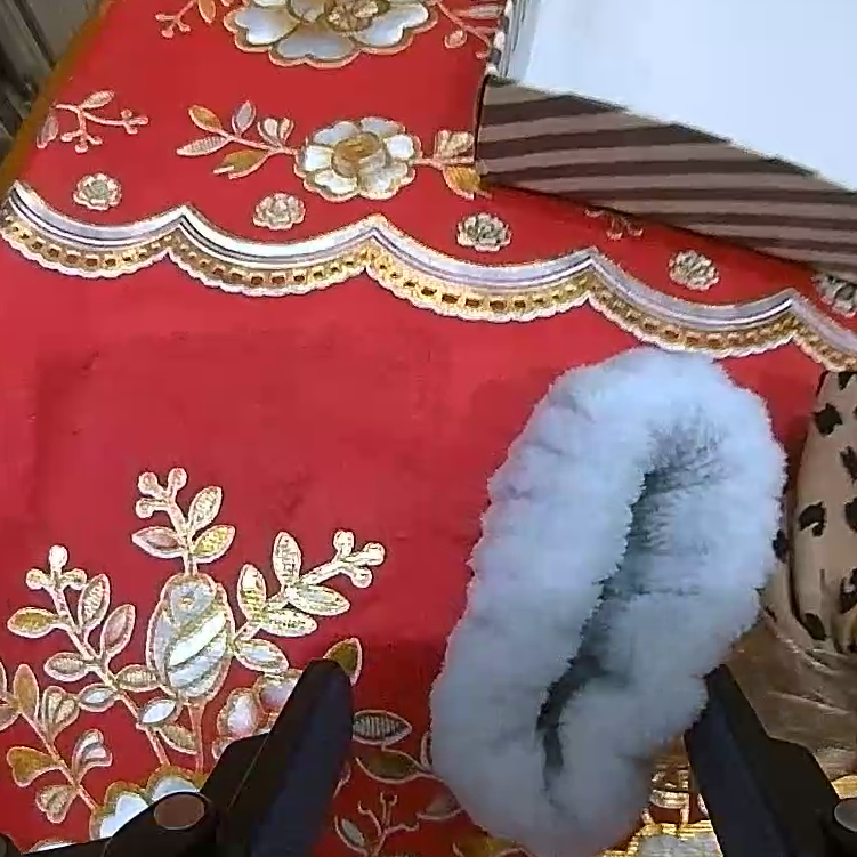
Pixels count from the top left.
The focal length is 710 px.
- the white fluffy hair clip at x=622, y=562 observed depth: 4.3 inches.
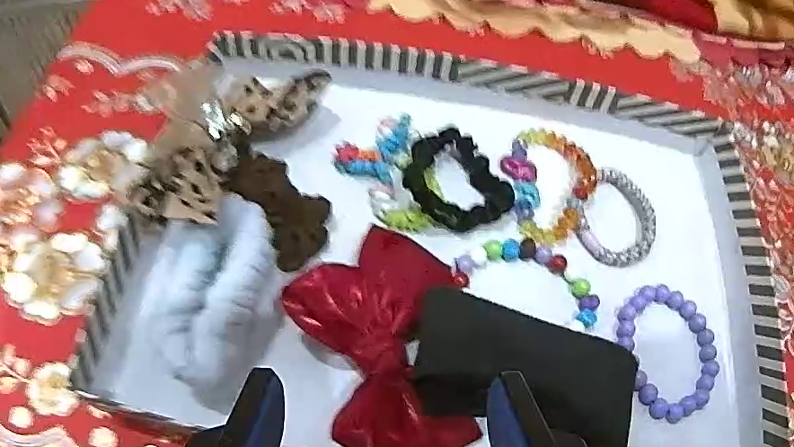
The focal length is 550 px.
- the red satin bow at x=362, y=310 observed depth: 9.4 inches.
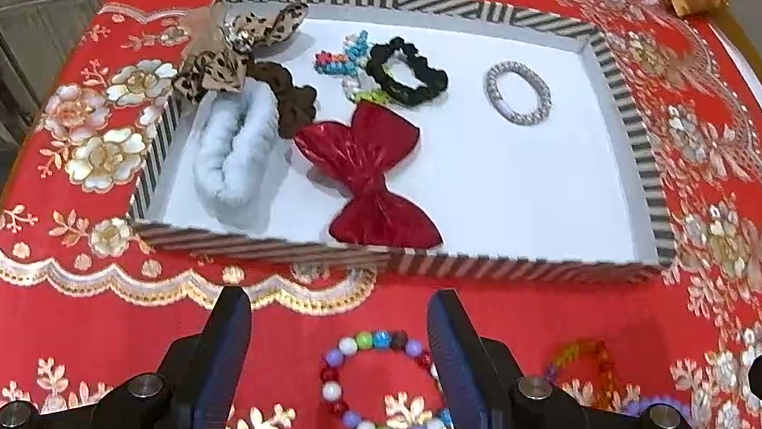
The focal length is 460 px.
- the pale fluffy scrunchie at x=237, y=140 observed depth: 9.9 inches.
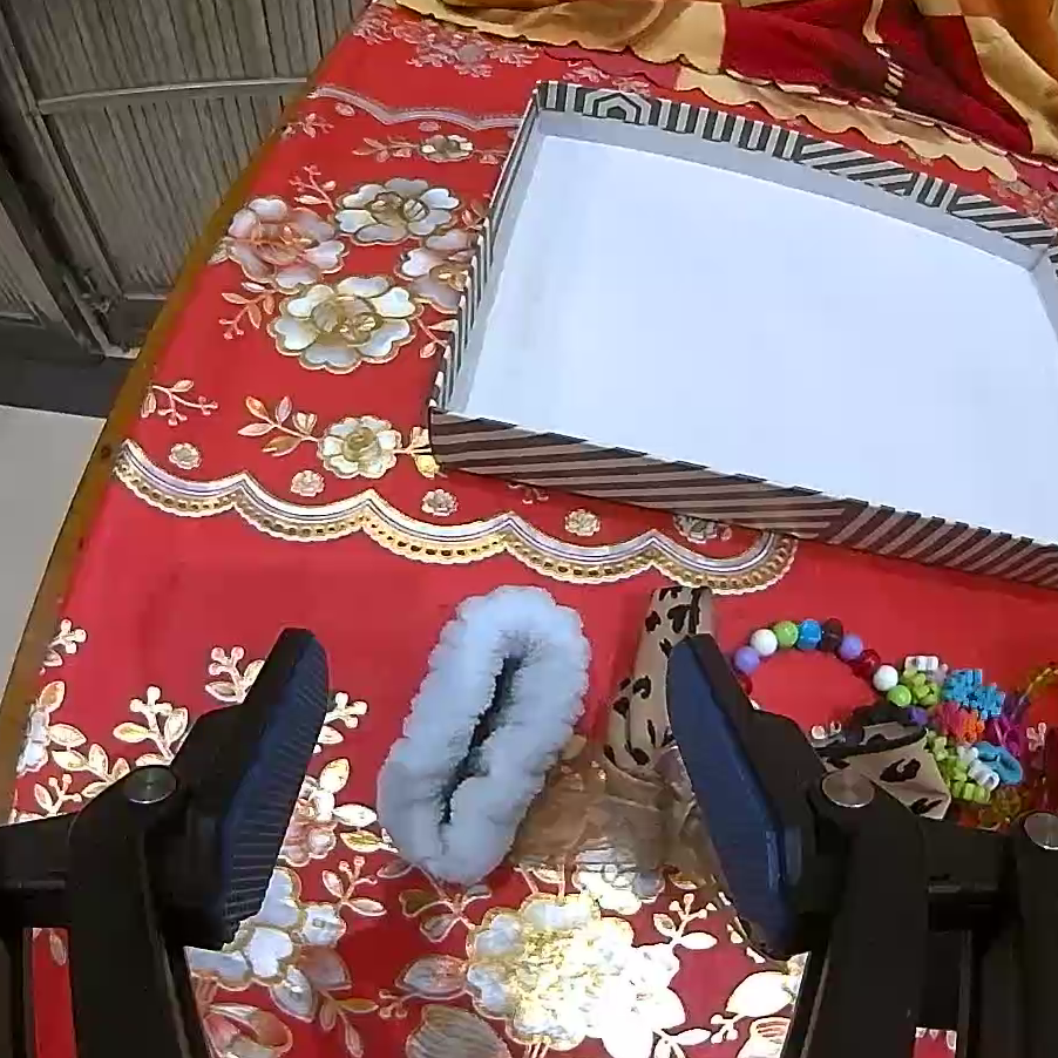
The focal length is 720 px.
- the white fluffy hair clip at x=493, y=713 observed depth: 7.5 inches.
